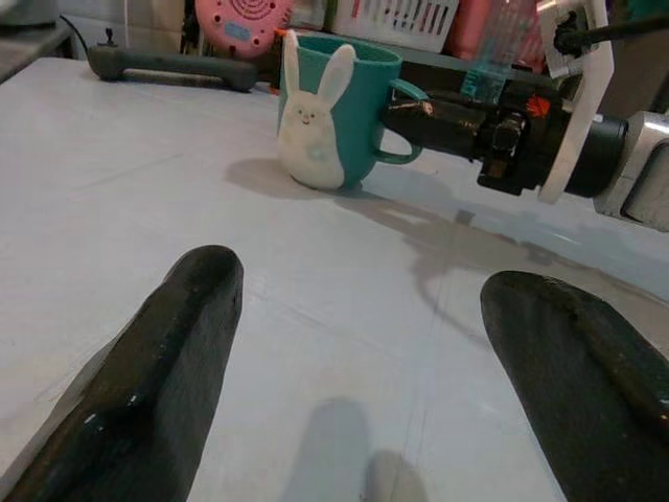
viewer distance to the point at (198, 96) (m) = 0.513
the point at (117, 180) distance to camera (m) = 0.268
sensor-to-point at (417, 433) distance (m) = 0.142
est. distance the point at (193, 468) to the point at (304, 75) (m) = 0.247
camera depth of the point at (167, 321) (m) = 0.067
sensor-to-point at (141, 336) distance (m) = 0.064
